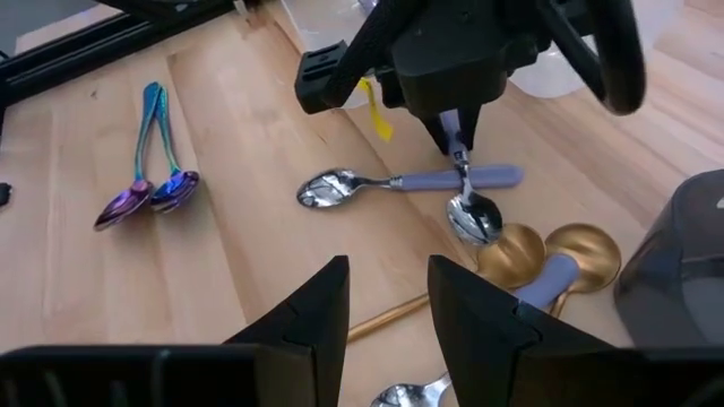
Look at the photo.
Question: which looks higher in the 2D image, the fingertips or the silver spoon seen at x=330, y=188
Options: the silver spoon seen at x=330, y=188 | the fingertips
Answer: the silver spoon seen at x=330, y=188

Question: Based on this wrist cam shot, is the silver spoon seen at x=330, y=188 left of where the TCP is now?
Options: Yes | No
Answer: Yes

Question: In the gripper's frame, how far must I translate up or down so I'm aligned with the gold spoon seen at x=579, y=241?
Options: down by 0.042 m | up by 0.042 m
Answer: down by 0.042 m

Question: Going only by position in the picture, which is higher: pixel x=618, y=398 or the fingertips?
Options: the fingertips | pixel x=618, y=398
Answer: the fingertips

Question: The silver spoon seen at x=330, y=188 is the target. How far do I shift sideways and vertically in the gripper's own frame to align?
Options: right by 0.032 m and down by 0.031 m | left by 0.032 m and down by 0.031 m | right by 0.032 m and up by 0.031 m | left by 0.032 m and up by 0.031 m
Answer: left by 0.032 m and down by 0.031 m

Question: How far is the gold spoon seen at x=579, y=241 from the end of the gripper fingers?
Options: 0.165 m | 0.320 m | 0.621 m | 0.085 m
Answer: 0.165 m

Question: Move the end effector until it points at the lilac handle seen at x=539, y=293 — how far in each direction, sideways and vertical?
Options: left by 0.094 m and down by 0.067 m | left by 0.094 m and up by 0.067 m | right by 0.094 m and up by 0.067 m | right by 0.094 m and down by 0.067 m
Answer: right by 0.094 m and down by 0.067 m

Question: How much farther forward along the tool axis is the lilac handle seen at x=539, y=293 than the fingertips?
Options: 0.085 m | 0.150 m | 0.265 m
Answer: 0.085 m

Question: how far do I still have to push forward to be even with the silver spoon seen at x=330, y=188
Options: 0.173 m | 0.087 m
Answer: 0.173 m

